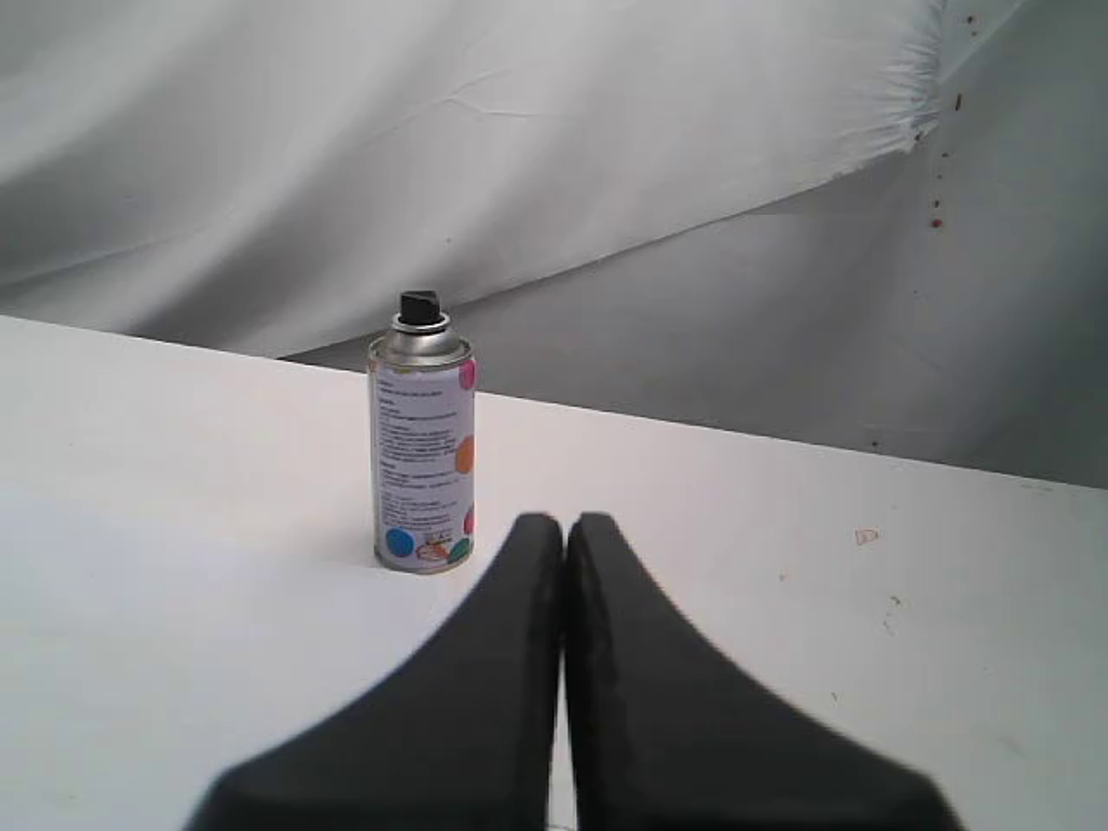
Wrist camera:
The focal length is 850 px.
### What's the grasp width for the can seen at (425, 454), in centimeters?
Approx. 5.7 cm.

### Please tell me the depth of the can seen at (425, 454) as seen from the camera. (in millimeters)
Approx. 472 mm.

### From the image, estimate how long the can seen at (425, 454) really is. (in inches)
Approx. 6.5 in.

